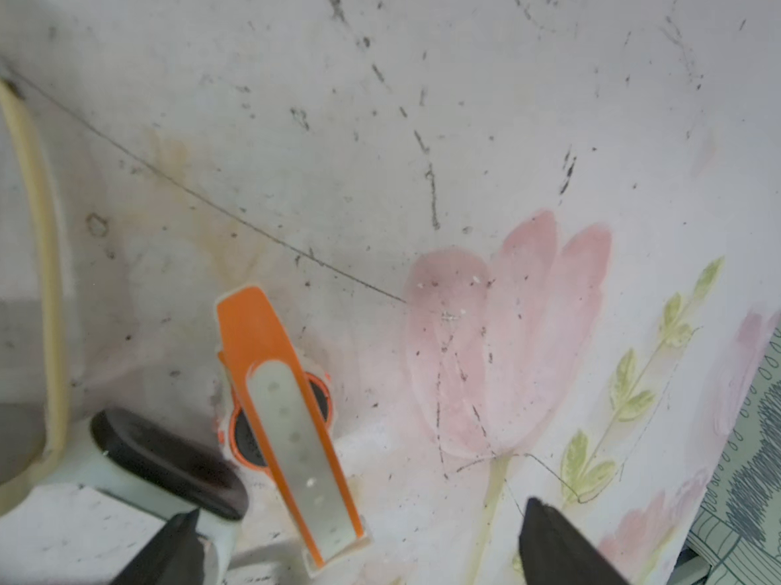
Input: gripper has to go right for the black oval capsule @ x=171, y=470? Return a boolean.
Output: false
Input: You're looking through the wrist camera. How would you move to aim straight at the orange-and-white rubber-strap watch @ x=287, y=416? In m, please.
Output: left: 0.015 m / up: 0.024 m
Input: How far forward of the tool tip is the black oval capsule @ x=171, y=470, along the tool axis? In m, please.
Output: 0.010 m
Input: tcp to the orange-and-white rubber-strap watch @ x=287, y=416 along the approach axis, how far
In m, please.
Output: 0.008 m
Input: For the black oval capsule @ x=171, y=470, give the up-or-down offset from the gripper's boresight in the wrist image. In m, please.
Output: up: 0.007 m
